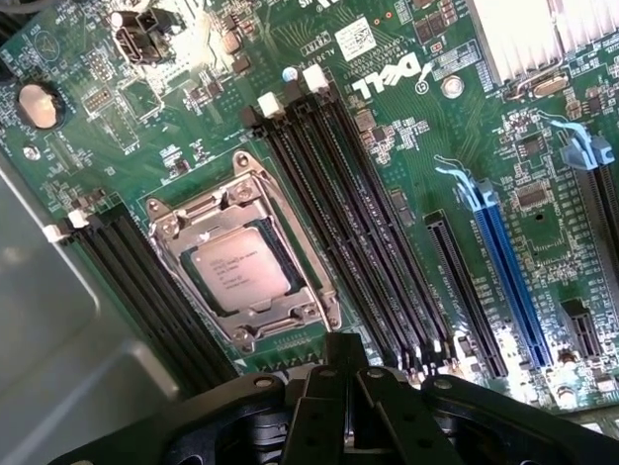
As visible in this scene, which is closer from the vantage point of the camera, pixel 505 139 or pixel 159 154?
pixel 505 139

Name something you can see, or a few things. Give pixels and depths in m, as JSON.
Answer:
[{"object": "silvery cpu cover", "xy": [245, 196], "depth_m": 0.178}, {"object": "green motherboard", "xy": [192, 123], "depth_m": 0.176}]

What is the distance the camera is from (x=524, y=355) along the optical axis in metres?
0.191

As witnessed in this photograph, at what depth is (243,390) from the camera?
9.9 cm

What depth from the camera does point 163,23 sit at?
155 millimetres

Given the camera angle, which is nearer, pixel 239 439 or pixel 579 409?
pixel 239 439

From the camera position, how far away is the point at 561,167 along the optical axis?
0.154 m

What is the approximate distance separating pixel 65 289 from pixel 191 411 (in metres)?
0.159

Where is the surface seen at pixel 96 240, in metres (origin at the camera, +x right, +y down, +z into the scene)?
(-0.115, 0.005, 0.208)

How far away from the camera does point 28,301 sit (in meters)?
0.189

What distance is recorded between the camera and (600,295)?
0.172 metres

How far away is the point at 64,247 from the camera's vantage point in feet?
0.703

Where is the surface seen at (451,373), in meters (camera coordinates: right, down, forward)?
(0.070, 0.069, 0.190)

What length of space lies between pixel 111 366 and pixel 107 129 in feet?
0.429

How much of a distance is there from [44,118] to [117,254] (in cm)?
7.5

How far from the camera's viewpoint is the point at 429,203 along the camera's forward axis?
6.69 inches

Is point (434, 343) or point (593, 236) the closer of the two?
point (593, 236)

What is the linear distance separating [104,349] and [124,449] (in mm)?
163
